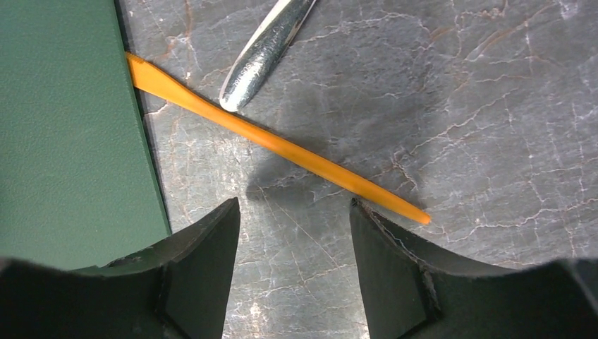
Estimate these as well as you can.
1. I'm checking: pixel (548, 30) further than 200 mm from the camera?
No.
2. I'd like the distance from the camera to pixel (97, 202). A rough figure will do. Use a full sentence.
From the look of it, pixel (97, 202) is 178 mm from the camera.
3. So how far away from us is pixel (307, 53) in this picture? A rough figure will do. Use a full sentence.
In camera coordinates, pixel (307, 53) has a depth of 133 mm.
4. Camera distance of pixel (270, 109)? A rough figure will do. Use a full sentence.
The distance from the camera to pixel (270, 109) comes out to 144 mm.
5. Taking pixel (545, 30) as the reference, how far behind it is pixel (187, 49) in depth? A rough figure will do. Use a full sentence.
Taking pixel (545, 30) as the reference, pixel (187, 49) is farther away by 25 mm.
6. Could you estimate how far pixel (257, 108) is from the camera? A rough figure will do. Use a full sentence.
Relative to the camera, pixel (257, 108) sits at a depth of 145 mm.
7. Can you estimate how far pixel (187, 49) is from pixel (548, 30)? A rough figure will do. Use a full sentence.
Taking depth into account, pixel (548, 30) and pixel (187, 49) are 150 mm apart.
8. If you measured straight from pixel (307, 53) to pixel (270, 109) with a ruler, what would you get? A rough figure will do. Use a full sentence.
distance from pixel (307, 53) to pixel (270, 109) is roughly 30 mm
